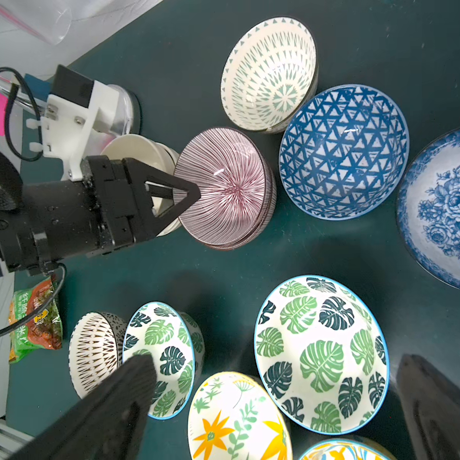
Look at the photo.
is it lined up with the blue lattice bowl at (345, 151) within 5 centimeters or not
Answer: No.
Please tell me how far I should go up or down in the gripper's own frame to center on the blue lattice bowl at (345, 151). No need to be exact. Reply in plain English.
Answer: For the arm to point straight at the blue lattice bowl at (345, 151), its up/down shift in the gripper's own frame is 4 centimeters up.
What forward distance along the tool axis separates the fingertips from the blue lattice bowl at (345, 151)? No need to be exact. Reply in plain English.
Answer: The approach depth from the fingertips to the blue lattice bowl at (345, 151) is about 20 centimeters.
